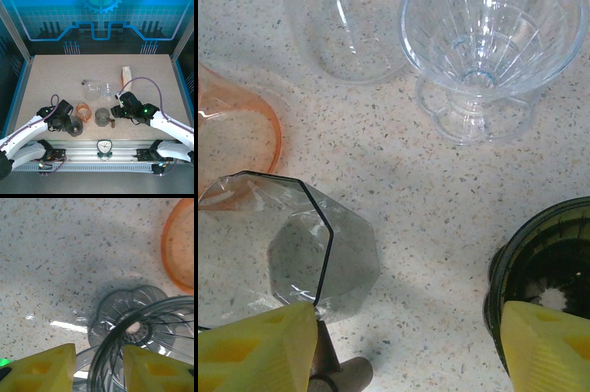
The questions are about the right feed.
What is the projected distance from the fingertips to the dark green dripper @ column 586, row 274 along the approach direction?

about 0.089 m

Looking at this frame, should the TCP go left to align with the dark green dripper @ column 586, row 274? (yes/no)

no

